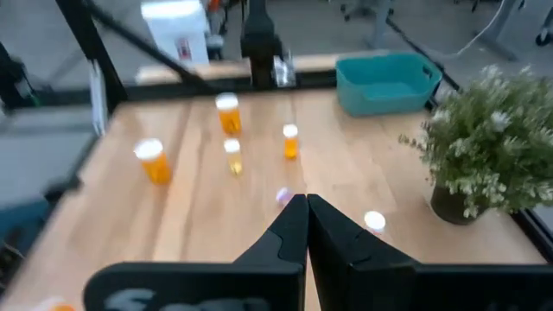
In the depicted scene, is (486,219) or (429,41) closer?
(486,219)

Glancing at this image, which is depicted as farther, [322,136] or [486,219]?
[322,136]

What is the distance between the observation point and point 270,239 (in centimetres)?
6.9

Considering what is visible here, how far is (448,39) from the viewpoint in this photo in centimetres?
278.9

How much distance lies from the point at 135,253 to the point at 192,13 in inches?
74.85

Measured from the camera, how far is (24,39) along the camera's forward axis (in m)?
2.966

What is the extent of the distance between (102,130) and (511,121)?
70.7cm

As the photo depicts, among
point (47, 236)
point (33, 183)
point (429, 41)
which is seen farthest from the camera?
point (429, 41)

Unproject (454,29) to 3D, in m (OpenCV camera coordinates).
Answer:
(1.889, -1.360, 2.951)

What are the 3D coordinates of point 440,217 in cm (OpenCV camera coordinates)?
(24.7, 9.1, 42.2)

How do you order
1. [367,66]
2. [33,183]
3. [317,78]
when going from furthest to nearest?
[317,78], [367,66], [33,183]

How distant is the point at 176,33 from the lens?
76.95 inches

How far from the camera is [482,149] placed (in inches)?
11.98

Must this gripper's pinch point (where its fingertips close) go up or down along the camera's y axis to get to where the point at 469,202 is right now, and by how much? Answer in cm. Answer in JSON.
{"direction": "down", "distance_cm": 3.2}

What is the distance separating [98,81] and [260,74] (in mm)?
364

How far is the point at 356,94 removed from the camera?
56.9 centimetres

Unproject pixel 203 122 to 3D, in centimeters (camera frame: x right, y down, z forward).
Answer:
(-16.5, -7.8, 62.3)

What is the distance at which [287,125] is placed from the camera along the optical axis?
0.599 metres

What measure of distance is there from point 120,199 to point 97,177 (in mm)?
87

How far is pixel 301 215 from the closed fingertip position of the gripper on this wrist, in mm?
25

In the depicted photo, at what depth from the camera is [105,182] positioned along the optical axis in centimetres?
50.5

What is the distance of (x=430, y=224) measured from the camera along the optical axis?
0.415 meters

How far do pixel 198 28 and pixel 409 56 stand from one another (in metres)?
1.701

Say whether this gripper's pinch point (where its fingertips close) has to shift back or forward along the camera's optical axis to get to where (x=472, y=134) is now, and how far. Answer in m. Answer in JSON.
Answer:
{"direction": "forward", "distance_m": 0.195}

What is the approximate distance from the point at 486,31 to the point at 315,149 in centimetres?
330.1

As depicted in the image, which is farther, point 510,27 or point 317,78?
point 510,27

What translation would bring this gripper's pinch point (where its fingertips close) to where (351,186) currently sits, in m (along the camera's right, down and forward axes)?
(0.114, 0.030, 0.365)
